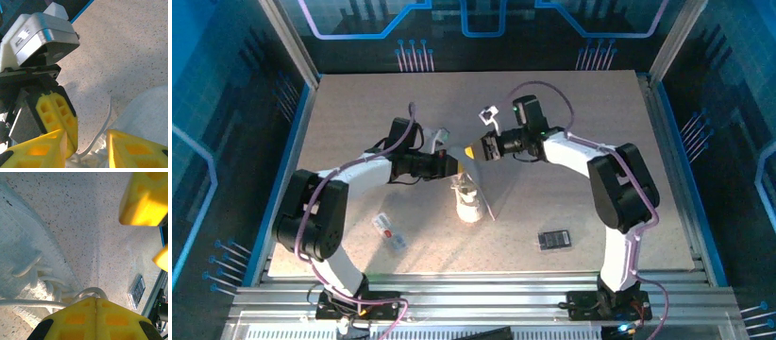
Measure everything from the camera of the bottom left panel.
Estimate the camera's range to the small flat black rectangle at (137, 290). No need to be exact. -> approximately 35 centimetres
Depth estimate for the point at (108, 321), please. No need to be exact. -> approximately 7 centimetres
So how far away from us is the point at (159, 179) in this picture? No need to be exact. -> approximately 7 centimetres
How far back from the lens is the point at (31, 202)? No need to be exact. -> approximately 17 centimetres
